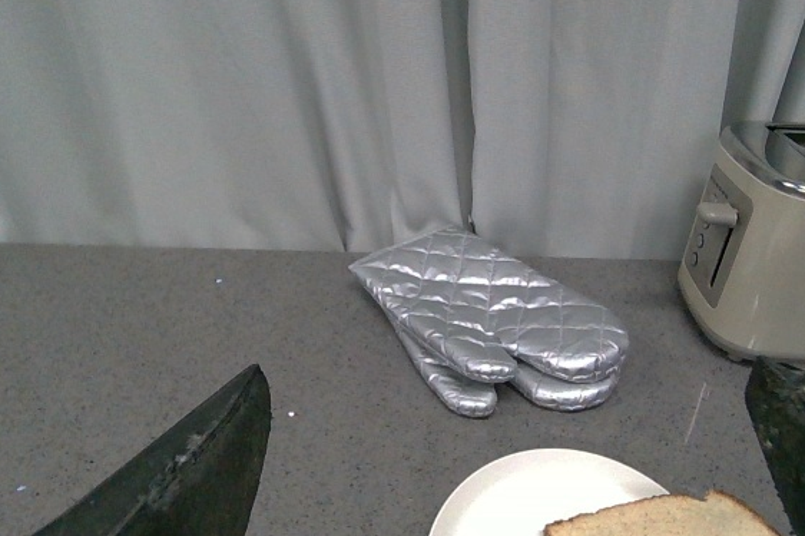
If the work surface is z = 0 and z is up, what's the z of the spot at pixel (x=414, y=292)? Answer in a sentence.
Measured up from the work surface, the spot at pixel (x=414, y=292) is at 3.4 centimeters.
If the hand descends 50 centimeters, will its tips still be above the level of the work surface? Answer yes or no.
no
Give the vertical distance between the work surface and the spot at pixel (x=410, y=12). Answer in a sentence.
Relative to the work surface, the height of the spot at pixel (x=410, y=12) is 27.2 centimeters.
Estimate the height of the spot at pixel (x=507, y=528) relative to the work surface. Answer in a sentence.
Measured up from the work surface, the spot at pixel (x=507, y=528) is at 0.0 centimeters.
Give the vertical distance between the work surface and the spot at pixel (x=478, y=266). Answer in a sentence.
Relative to the work surface, the height of the spot at pixel (x=478, y=266) is 3.7 centimeters.
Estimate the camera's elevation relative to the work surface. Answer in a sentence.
The camera is 35.2 centimeters above the work surface.
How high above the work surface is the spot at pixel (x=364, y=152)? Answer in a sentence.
Measured up from the work surface, the spot at pixel (x=364, y=152) is at 12.1 centimeters.
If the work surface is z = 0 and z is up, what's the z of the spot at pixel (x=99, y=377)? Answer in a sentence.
Relative to the work surface, the height of the spot at pixel (x=99, y=377) is 0.0 centimeters.
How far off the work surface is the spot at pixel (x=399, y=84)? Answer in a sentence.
Measured up from the work surface, the spot at pixel (x=399, y=84) is at 20.5 centimeters.
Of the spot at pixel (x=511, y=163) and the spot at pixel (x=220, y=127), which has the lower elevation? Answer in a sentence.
The one that's lower is the spot at pixel (x=511, y=163).
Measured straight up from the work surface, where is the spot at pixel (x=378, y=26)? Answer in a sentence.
Measured up from the work surface, the spot at pixel (x=378, y=26) is at 25.7 centimeters.
